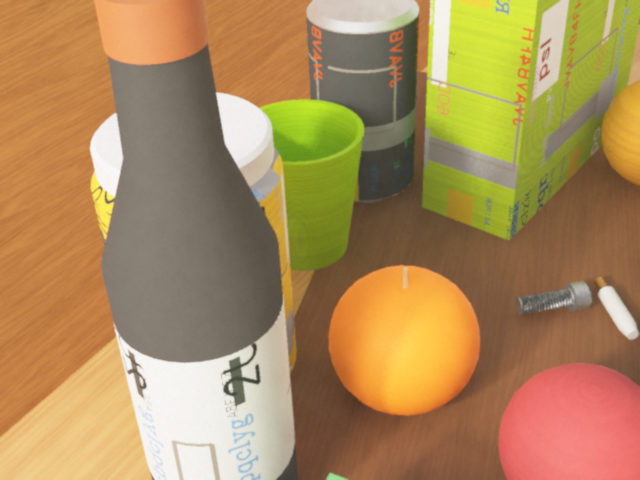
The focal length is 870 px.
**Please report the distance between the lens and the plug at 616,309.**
The depth is 455 millimetres.

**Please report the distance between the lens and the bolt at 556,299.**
The depth is 459 millimetres.

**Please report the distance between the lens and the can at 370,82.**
The depth is 501 millimetres.

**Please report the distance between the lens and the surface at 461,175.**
The depth is 515 millimetres.

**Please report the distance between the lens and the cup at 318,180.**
The depth is 457 millimetres.

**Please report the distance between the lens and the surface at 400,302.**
The depth is 381 millimetres.

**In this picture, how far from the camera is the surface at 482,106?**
I'd estimate 481 millimetres.

